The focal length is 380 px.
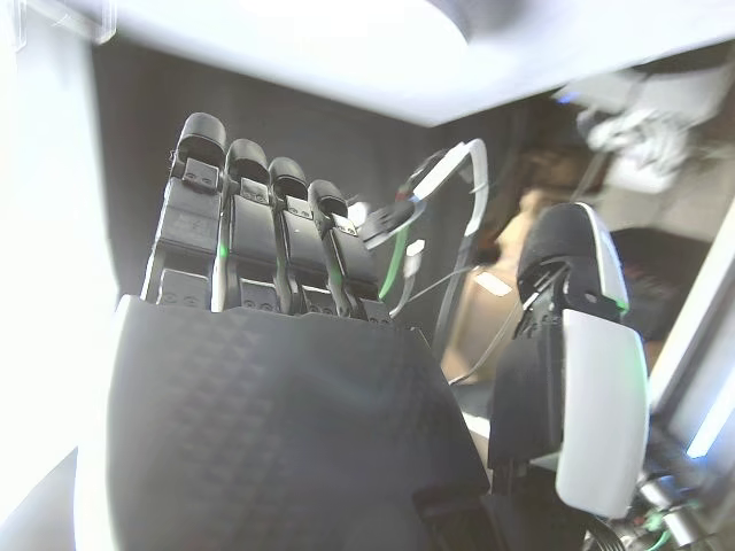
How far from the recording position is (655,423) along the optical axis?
0.43 m

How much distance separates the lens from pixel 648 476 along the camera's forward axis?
1.181 feet
